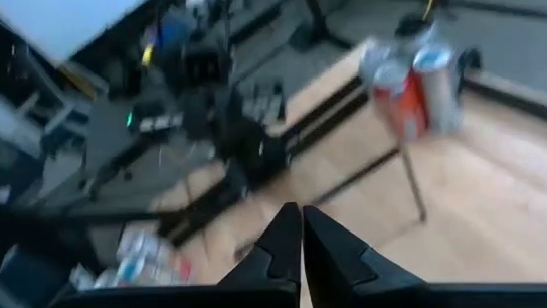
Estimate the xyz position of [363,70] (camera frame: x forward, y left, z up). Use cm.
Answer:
(55.0, -15.2, 14.0)

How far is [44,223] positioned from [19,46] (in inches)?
112.20

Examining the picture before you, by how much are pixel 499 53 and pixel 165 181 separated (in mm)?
2298

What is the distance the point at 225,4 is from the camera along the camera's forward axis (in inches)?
40.77

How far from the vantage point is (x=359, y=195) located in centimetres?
52.8

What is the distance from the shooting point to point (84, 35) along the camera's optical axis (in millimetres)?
2736

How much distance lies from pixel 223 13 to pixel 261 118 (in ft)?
2.301

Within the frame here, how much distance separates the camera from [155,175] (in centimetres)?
261.1

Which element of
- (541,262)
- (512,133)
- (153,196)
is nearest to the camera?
(541,262)

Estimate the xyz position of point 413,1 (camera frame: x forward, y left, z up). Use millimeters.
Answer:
(2521, -1088, 1181)

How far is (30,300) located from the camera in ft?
3.633

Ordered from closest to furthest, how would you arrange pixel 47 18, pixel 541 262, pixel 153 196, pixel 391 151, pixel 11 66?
1. pixel 541 262
2. pixel 391 151
3. pixel 153 196
4. pixel 47 18
5. pixel 11 66

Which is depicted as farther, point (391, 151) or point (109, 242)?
point (109, 242)

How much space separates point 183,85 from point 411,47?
0.338 m

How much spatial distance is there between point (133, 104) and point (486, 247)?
107.9cm

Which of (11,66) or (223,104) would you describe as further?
(11,66)

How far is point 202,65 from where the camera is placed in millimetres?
410

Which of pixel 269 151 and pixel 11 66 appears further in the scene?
pixel 11 66

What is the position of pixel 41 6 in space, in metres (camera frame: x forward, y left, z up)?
(2.538, 1.798, 1.141)

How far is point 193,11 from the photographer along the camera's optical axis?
1.153 metres

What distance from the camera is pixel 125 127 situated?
1.034m

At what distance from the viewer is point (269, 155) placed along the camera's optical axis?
64.4cm

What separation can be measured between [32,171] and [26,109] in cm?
60.5
